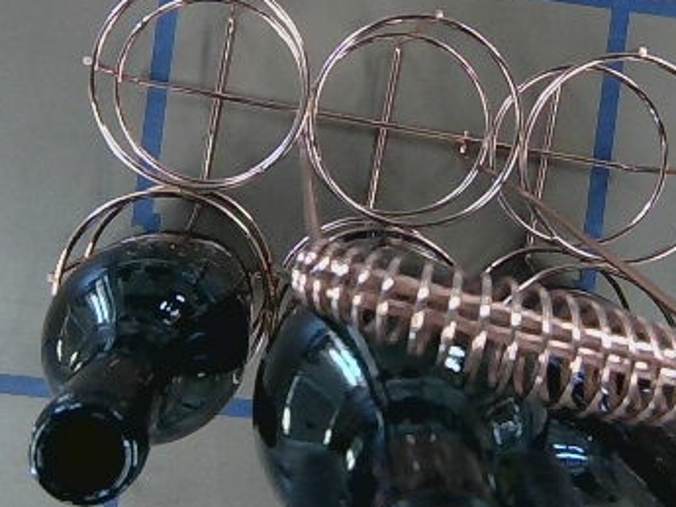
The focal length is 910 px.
Quick one: depth of the surface at x=512, y=370?
15.8 cm.
Quick one: depth of the surface at x=165, y=57?
46.4 cm.
Quick one: depth of the surface at x=608, y=316?
16.5 cm.
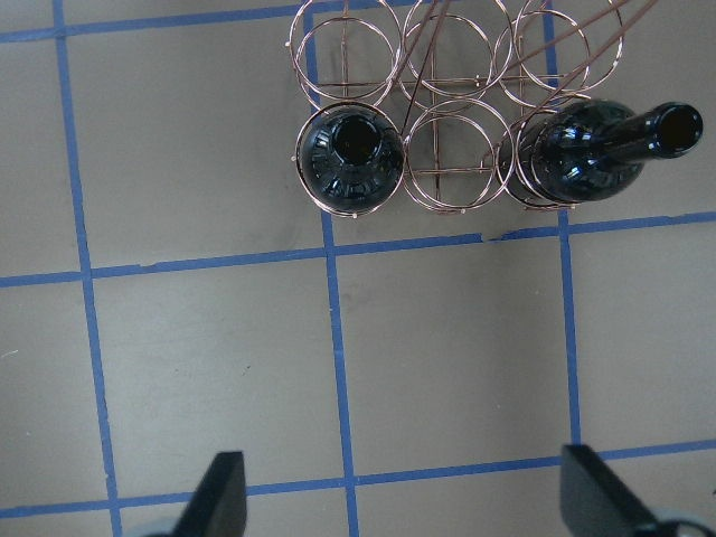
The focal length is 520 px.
Quick one: depth of the surface at x=547, y=28?
51.4 cm.
Quick one: depth of the surface at x=303, y=471?
53.5 cm.
Quick one: depth of the surface at x=43, y=151?
50.9 cm.
